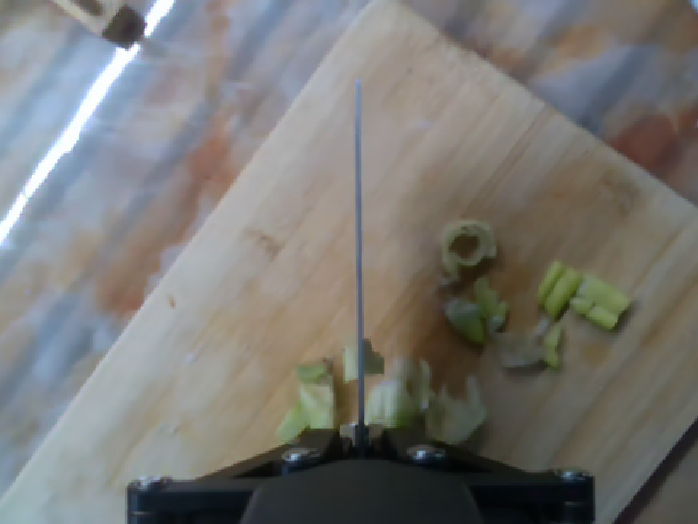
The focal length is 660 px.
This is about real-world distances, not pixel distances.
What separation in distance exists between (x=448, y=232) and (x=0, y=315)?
0.774 feet

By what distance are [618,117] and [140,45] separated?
24.1 centimetres

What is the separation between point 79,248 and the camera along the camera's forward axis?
1.134ft

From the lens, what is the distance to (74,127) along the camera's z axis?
0.35 meters

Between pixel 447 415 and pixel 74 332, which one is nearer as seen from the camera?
pixel 447 415

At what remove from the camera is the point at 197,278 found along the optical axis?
1.045ft

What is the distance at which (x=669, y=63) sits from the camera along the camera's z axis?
1.002 ft

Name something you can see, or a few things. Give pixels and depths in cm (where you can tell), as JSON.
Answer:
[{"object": "board", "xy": [268, 277], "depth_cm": 31.4}, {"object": "yellow-green chopped scallions", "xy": [474, 315], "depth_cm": 29.8}, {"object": "blade", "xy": [359, 248]}]

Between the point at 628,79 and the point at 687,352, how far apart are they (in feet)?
0.43

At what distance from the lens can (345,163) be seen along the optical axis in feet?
1.01

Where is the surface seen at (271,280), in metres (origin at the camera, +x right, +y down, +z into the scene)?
(-0.037, 0.009, 0.314)

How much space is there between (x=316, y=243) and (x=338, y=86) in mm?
75

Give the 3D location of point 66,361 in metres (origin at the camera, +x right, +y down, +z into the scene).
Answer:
(-0.145, 0.051, 0.346)

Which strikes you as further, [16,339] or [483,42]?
[16,339]

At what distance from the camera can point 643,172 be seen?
11.48 inches

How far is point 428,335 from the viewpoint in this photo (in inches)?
11.95

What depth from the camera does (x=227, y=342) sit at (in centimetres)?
31.6

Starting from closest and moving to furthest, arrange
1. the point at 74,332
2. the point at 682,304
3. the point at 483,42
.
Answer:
the point at 682,304 < the point at 483,42 < the point at 74,332
